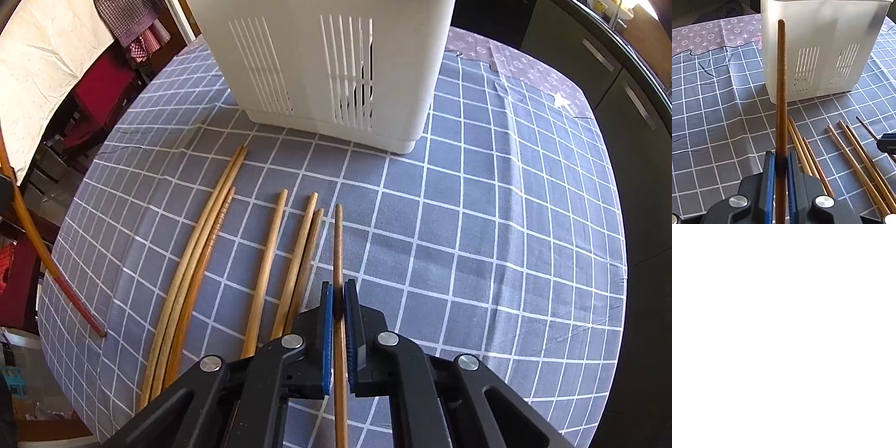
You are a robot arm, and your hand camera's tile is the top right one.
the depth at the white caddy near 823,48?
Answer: About 0.24 m.
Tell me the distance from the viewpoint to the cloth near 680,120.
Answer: It's roughly 0.28 m from the lens.
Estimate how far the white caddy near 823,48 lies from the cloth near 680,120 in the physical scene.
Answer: Close to 0.21 m.
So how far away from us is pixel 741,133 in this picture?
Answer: Around 0.28 m.
